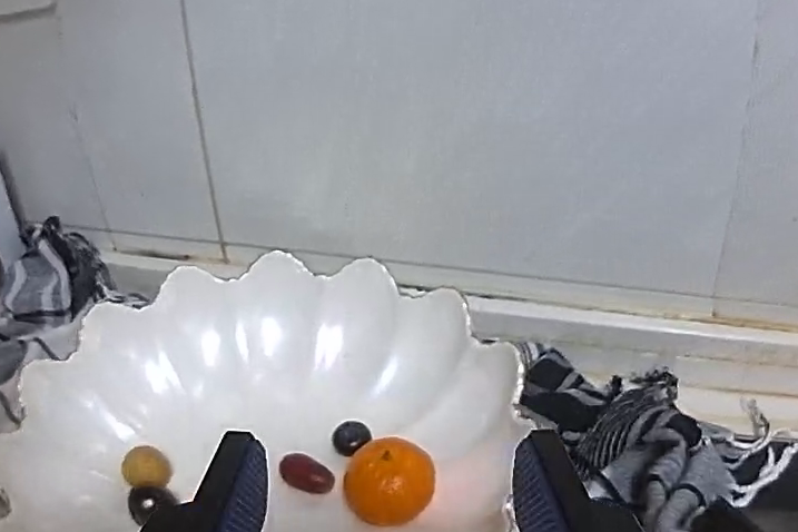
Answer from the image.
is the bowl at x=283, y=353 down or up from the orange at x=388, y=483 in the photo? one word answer up
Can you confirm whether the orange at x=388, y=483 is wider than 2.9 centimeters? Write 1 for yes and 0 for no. 1
